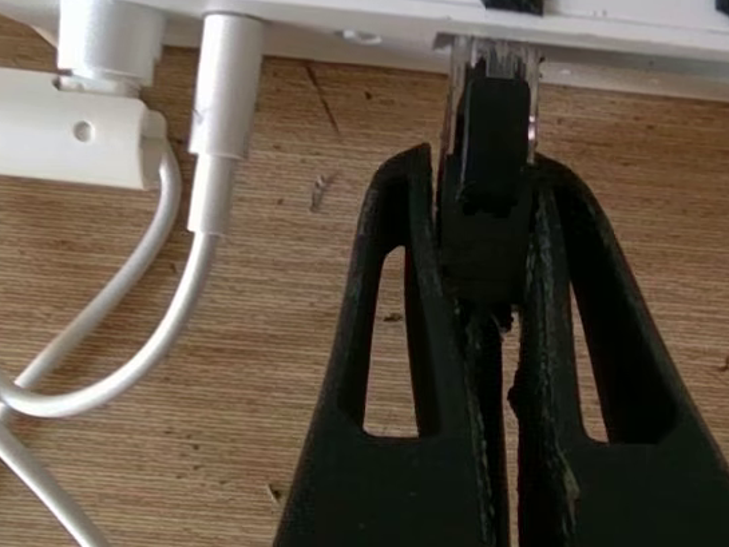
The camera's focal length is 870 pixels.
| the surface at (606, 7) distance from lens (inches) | 4.8 |
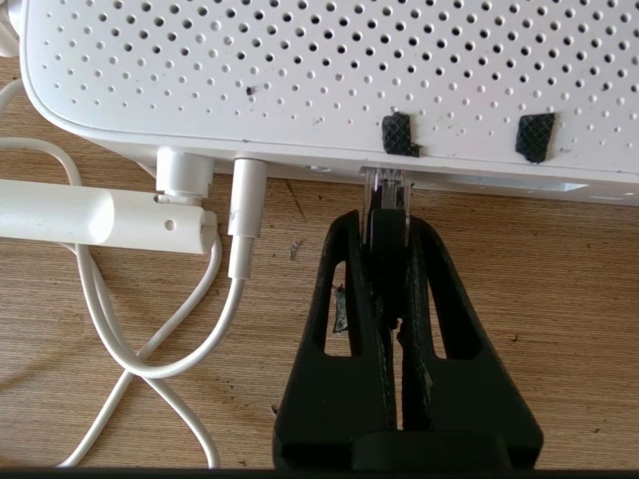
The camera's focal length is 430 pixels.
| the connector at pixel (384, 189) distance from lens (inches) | 4.8 |
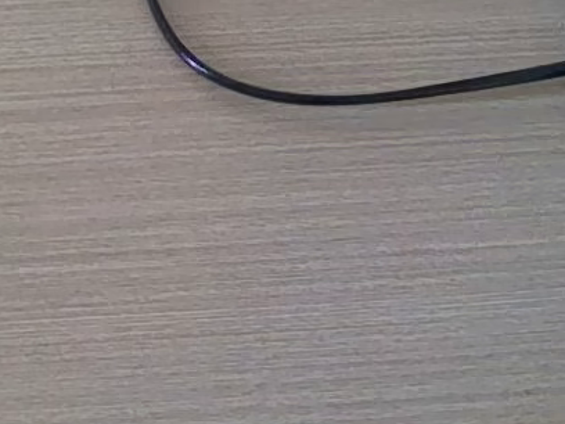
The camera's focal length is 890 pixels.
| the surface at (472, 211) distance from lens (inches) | 11.1 |
